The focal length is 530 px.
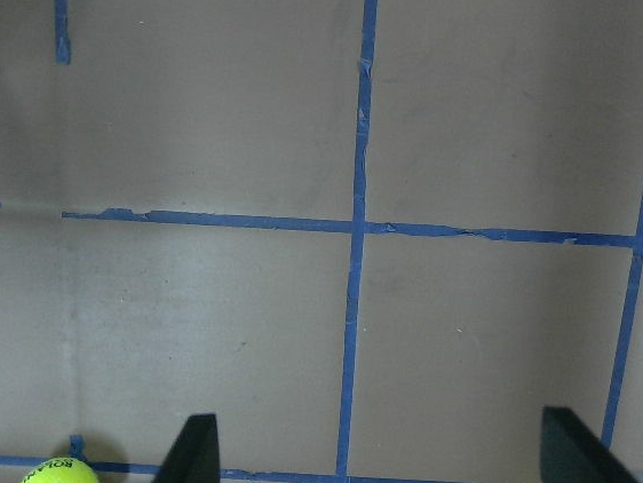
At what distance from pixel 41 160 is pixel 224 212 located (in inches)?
6.17

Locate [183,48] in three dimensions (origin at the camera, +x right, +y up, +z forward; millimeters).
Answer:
(-110, 153, 421)

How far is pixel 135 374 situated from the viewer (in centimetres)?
48.3

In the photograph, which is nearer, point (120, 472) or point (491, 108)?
point (491, 108)

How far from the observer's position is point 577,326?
0.46m

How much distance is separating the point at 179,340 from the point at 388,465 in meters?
0.22

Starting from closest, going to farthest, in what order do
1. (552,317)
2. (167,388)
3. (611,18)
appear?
1. (611,18)
2. (552,317)
3. (167,388)

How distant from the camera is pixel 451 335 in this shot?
46.2cm

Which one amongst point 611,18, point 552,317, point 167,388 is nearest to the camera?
point 611,18

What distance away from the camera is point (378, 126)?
0.43 m

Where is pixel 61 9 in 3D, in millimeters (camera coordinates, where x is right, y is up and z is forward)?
(-205, 183, 419)

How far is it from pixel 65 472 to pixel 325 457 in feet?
0.74

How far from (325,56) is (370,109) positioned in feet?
0.18

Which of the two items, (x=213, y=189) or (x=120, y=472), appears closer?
(x=213, y=189)

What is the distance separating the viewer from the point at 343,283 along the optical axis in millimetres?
456

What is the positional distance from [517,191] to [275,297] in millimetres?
224

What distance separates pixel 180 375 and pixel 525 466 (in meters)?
0.33

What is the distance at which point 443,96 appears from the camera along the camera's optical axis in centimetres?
41.9

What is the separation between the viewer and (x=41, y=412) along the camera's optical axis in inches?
19.49

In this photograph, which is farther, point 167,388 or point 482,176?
point 167,388

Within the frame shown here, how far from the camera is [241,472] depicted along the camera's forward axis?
500mm

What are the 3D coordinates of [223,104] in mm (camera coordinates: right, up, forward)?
(-79, 111, 429)

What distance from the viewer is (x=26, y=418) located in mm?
497
